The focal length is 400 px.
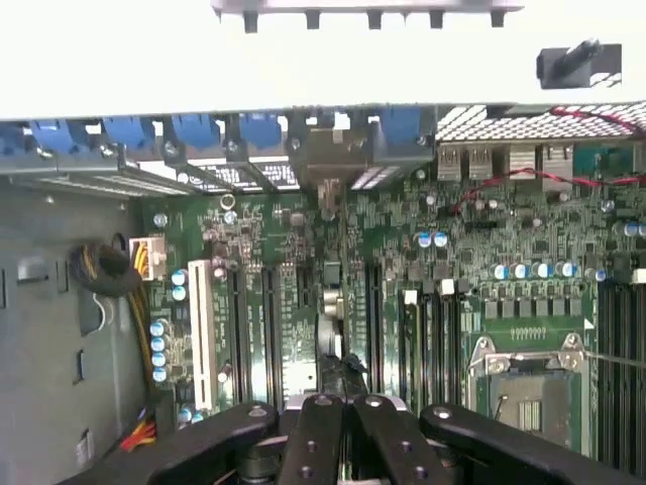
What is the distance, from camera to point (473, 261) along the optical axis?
0.788ft

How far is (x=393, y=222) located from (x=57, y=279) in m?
0.174

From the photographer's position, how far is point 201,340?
0.230 metres

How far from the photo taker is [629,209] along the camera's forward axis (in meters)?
0.241

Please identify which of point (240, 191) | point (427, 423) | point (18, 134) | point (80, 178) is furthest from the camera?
point (240, 191)

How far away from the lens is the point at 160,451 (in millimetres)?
84

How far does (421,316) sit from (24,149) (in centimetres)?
20.5

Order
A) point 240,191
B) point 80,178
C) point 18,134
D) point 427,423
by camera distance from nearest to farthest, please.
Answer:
point 427,423 < point 18,134 < point 80,178 < point 240,191

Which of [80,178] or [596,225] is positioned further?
[596,225]

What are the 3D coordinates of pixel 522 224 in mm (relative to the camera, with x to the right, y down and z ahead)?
(121, -14, 239)

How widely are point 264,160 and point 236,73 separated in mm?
48

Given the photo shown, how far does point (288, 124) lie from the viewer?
0.416ft

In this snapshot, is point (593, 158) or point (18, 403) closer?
point (18, 403)

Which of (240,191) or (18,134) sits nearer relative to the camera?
(18,134)

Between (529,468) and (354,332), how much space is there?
15.9 centimetres

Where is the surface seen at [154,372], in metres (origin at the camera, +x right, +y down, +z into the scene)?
(-0.098, 0.073, 0.231)

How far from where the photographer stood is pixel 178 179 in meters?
0.170

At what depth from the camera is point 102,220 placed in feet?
0.667

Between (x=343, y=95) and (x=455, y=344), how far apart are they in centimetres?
19.5

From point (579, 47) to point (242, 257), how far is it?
0.191m

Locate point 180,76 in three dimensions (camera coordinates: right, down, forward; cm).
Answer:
(-3.1, -3.7, 8.7)

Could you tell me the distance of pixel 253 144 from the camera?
0.127 m

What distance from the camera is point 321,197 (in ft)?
0.767
